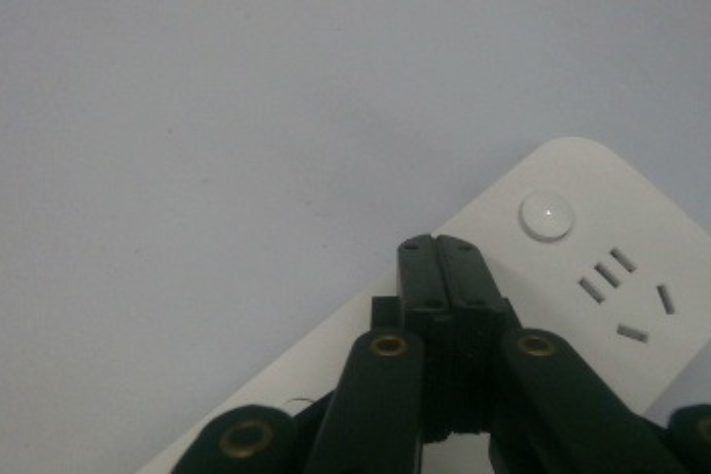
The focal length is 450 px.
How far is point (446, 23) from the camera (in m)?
0.185
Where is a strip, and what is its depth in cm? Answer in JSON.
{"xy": [609, 272], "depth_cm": 11.6}
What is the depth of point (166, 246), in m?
0.148
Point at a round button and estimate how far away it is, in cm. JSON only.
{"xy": [548, 215], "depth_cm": 12.0}
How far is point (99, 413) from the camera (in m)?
0.130
